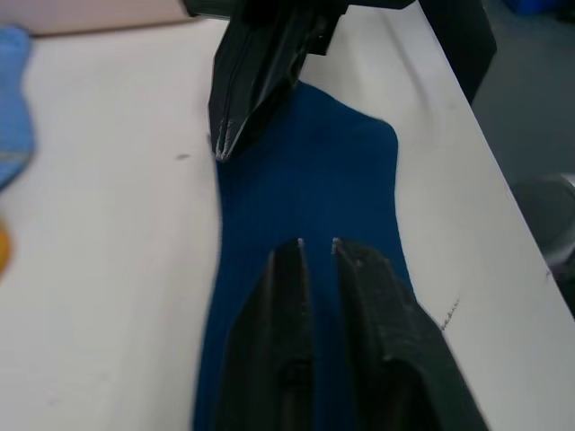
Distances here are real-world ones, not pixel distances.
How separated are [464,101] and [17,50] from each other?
35.0 centimetres

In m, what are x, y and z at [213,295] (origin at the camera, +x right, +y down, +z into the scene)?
(-0.030, 0.033, 0.143)

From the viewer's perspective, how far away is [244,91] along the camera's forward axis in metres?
0.133

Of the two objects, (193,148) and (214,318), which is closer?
(214,318)

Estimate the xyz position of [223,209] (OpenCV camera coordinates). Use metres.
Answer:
(-0.031, -0.002, 0.168)

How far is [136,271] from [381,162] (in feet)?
0.413

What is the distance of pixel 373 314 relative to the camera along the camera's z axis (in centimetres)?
6.3

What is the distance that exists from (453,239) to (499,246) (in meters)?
0.018

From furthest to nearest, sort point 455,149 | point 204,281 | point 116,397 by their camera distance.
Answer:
point 455,149 → point 204,281 → point 116,397

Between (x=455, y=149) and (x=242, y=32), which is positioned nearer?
(x=242, y=32)

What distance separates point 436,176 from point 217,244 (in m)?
0.110

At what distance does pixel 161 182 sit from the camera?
0.188 meters

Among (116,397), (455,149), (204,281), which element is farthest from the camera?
(455,149)

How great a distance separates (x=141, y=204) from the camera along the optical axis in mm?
179

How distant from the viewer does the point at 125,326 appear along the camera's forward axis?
13.9 cm

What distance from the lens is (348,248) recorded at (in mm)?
83

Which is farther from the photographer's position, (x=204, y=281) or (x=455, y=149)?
(x=455, y=149)

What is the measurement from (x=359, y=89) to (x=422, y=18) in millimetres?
109

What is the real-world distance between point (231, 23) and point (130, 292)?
0.387 ft

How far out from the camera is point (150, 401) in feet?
0.397

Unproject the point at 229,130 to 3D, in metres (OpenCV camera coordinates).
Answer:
(-0.022, -0.032, 0.134)

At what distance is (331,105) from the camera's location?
207 millimetres

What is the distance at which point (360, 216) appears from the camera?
15.6 cm
